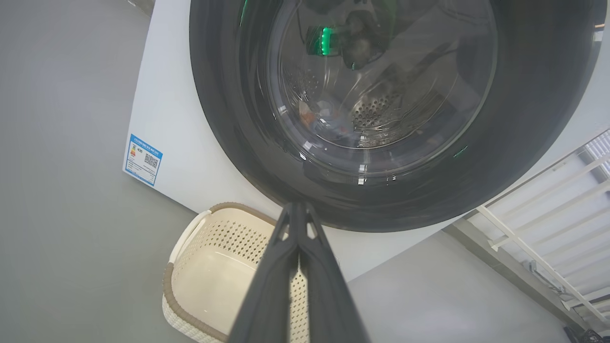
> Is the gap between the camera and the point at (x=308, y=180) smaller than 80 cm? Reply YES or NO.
YES
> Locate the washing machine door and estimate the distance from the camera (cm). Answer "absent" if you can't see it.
(x=228, y=119), 34 cm
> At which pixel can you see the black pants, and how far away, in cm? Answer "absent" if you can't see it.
absent
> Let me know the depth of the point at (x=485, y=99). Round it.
~29 cm
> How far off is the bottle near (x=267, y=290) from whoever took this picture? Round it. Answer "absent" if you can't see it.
absent
